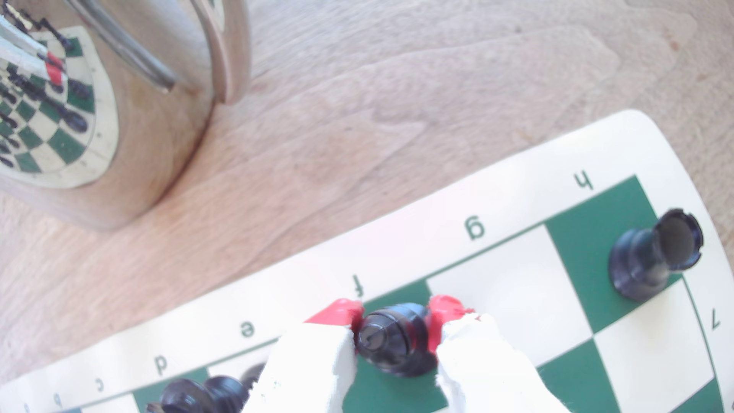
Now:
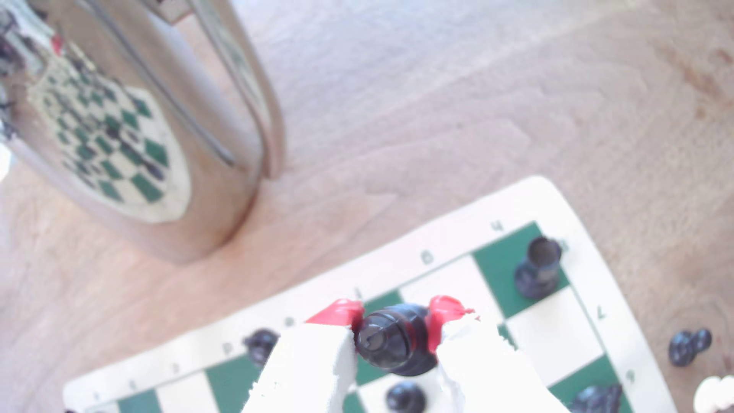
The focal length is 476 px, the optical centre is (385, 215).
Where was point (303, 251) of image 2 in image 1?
[273, 212]
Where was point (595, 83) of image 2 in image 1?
[680, 2]
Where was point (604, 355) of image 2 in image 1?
[714, 380]
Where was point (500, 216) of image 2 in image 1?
[587, 164]
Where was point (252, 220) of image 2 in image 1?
[199, 164]
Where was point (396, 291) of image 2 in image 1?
[423, 283]
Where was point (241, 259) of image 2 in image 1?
[181, 225]
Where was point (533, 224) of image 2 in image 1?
[634, 180]
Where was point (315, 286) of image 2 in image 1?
[290, 272]
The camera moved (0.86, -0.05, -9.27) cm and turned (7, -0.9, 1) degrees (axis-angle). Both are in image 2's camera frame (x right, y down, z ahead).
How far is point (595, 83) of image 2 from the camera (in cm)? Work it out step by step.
In image 1: (680, 2)
Lens distortion: too large to triangulate
Estimated depth ≈ 25.1 cm
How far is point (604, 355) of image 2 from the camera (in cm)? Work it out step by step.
In image 1: (714, 380)
Lens distortion: too large to triangulate
Estimated depth ≈ 19.0 cm
